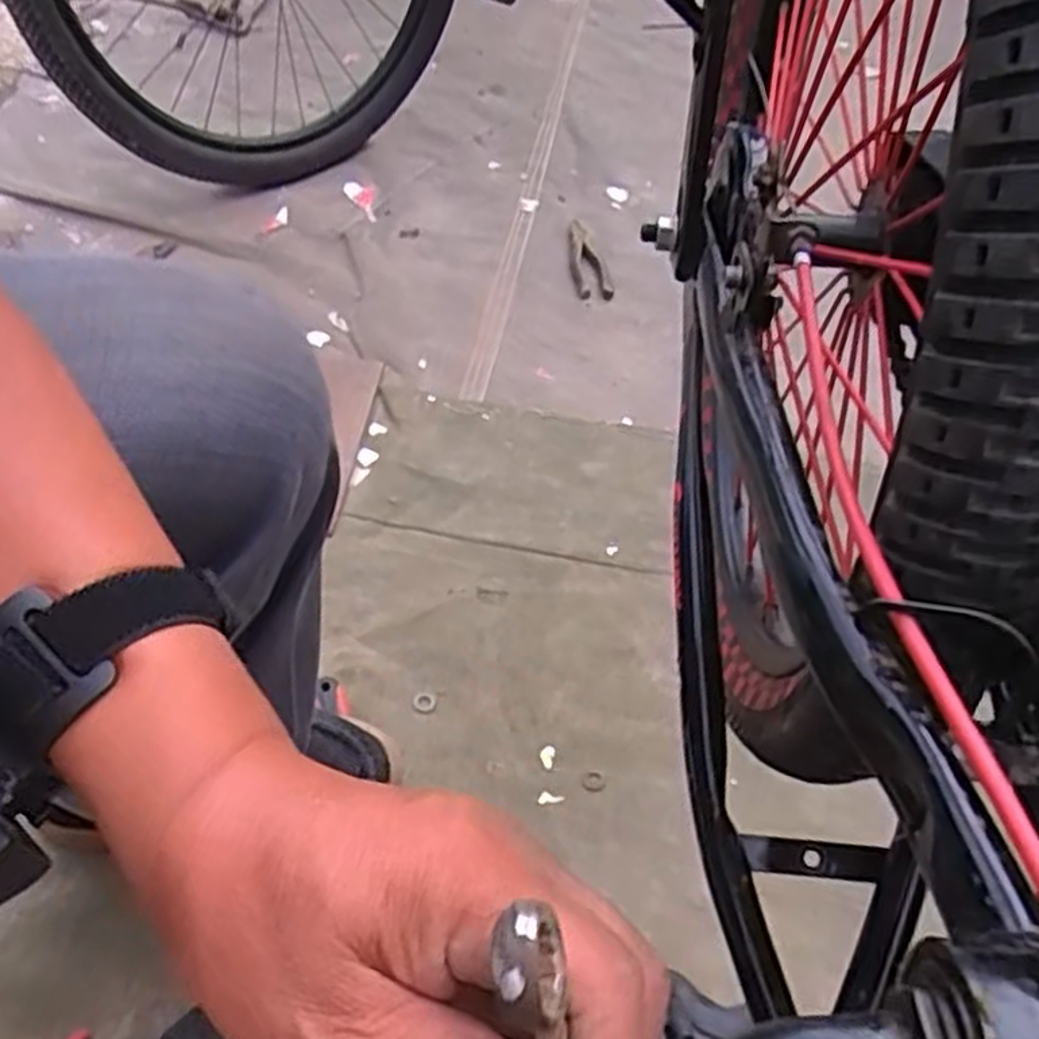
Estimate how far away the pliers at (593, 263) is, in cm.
126.5
